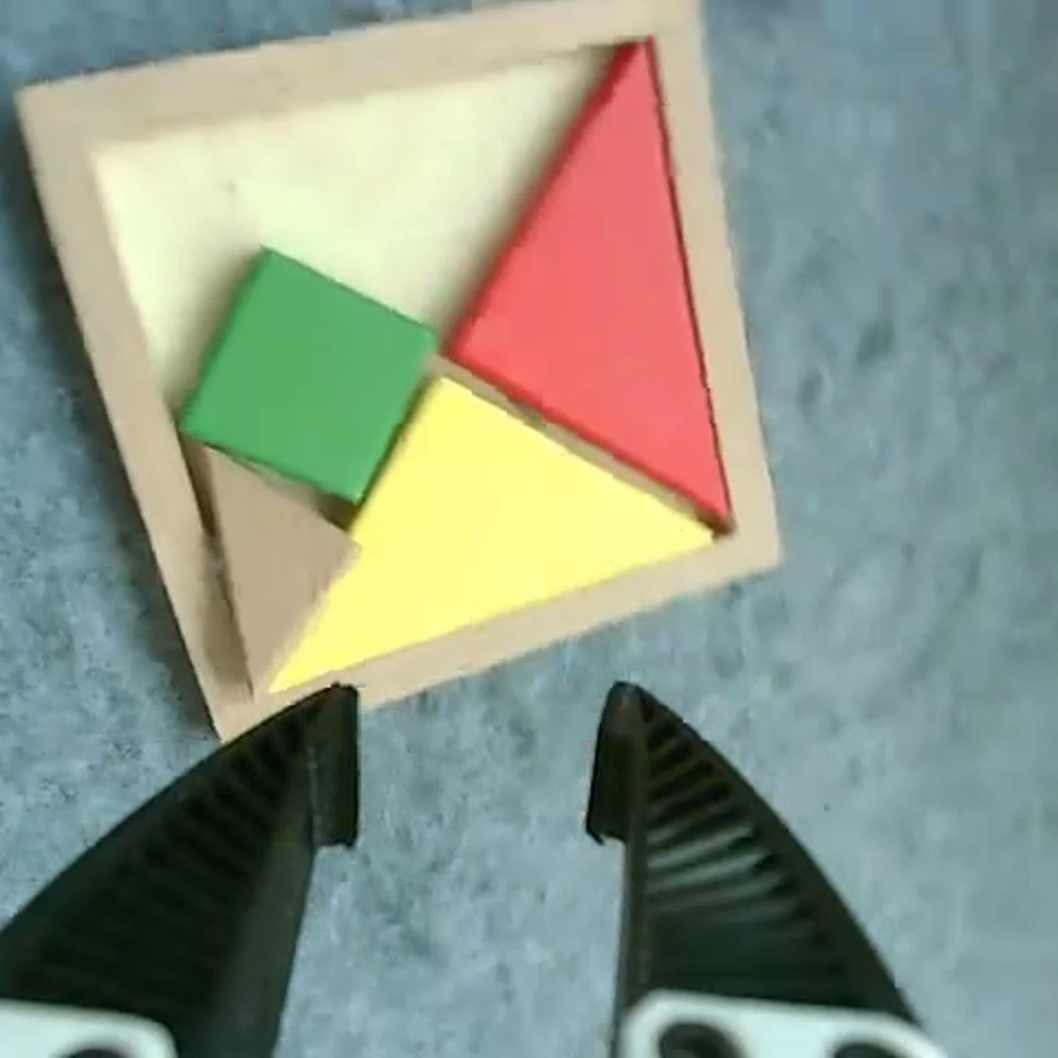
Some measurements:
To reach the small pale wooden triangle at pixel column 281, row 549 from the image centre, should the gripper move towards or away from the image's right edge?
Options: away from | towards

away from

Packing a shelf left to right in the order shown in the photo, does the green square at pixel column 309, row 380 go in after or before the large yellow triangle at pixel column 481, row 523?
Options: after | before

before

If paper is unrolled rightward across the image from beyond both, which of the large red triangle at pixel column 580, row 329 or the green square at pixel column 309, row 380 vanishes under it second?
Options: the green square | the large red triangle

the large red triangle

If this photo were flipped horizontally, left to right, would the large yellow triangle at pixel column 481, row 523 be on the left or right side of the small pale wooden triangle at pixel column 281, row 549?
Options: left | right

left

